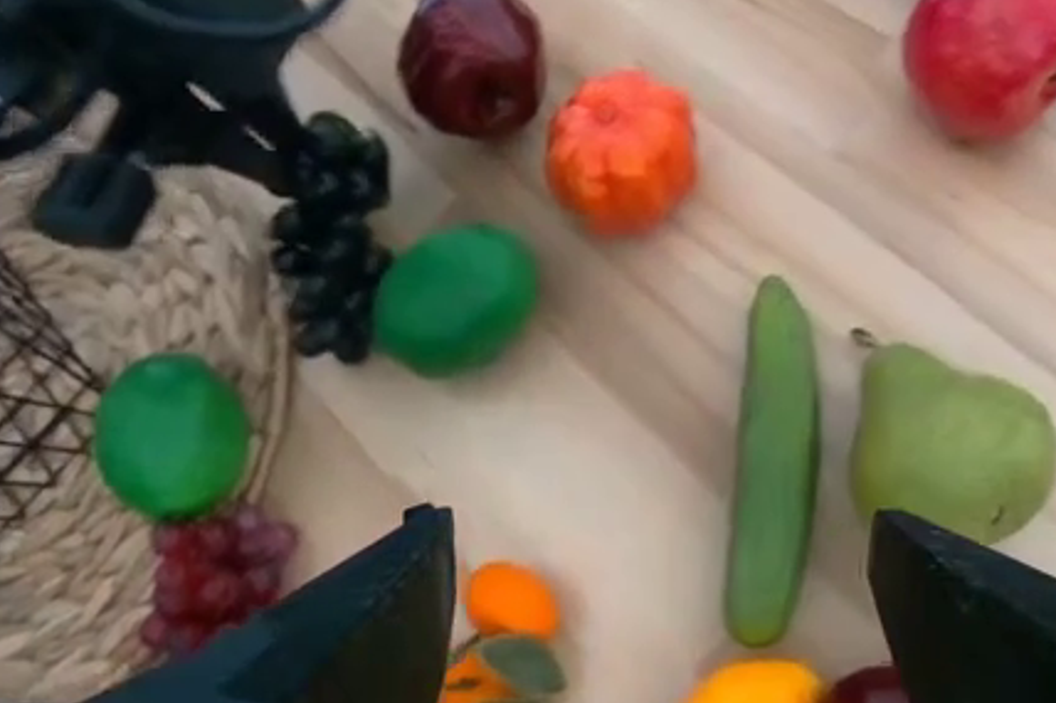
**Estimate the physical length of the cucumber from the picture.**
About 15.8 cm.

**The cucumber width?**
About 3.6 cm.

